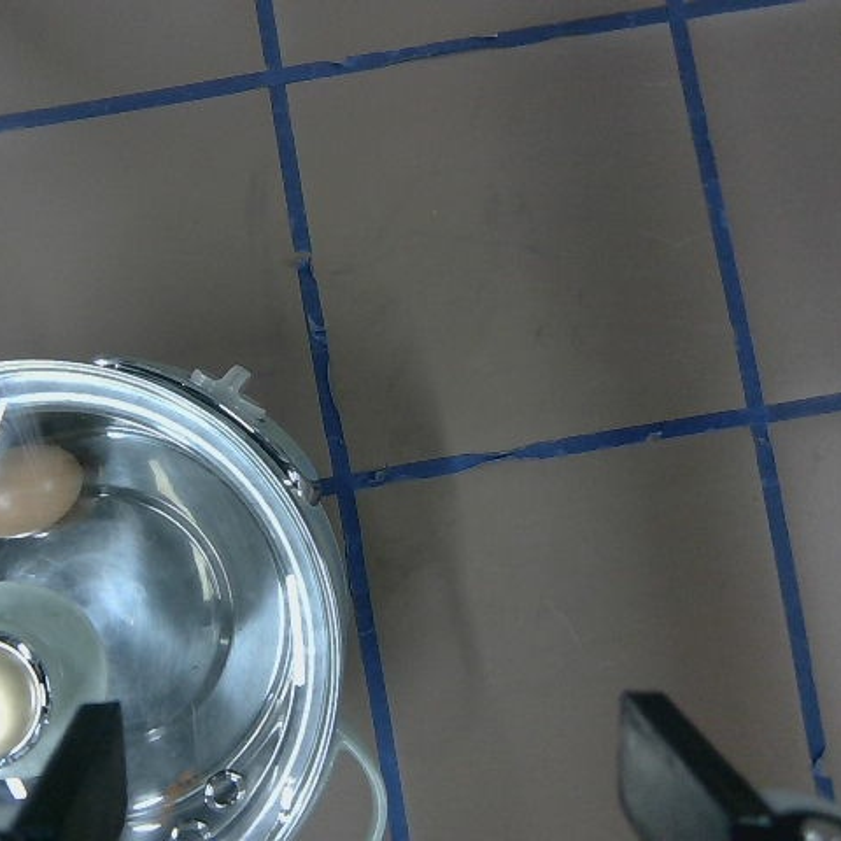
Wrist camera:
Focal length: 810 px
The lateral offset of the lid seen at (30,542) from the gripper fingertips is 152 millimeters to the left.
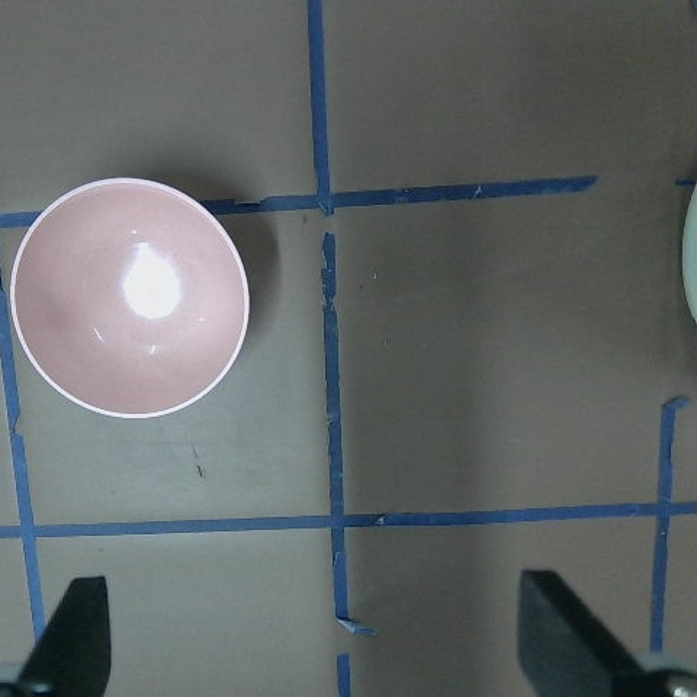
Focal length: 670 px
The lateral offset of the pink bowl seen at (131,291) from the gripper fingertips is 102 millimeters to the left.
